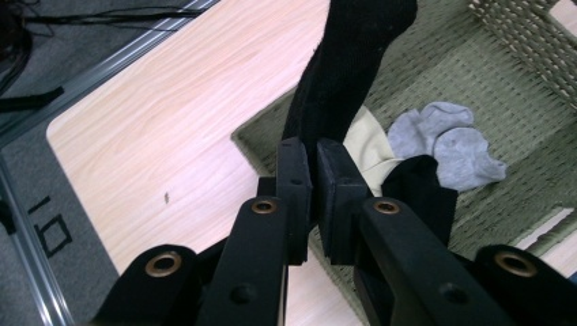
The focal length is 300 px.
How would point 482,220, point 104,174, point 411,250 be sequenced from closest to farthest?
point 411,250 < point 482,220 < point 104,174

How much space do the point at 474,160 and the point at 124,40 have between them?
4.486ft

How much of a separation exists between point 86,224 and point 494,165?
1.286 metres

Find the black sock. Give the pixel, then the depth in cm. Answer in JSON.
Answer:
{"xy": [349, 61], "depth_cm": 10.5}

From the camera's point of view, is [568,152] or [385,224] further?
[568,152]

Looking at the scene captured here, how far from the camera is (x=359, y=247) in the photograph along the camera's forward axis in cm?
8.3

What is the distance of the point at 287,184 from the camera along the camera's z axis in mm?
84

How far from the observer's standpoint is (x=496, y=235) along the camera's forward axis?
1.119 feet

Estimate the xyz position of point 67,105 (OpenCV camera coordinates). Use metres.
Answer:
(-0.912, -0.240, 1.207)

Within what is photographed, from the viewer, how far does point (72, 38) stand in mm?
1264

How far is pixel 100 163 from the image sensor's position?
443mm

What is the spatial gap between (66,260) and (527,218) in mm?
1371

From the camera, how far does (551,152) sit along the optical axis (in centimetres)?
37.6

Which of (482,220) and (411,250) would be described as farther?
(482,220)

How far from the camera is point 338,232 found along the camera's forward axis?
3.40 inches

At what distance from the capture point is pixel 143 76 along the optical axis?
46.5 centimetres

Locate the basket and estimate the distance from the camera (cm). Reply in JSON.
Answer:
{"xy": [490, 95], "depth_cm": 39.8}

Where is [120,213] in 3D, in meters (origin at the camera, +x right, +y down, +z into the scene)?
(-0.243, 0.073, 0.424)

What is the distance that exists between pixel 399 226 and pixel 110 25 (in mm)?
1545
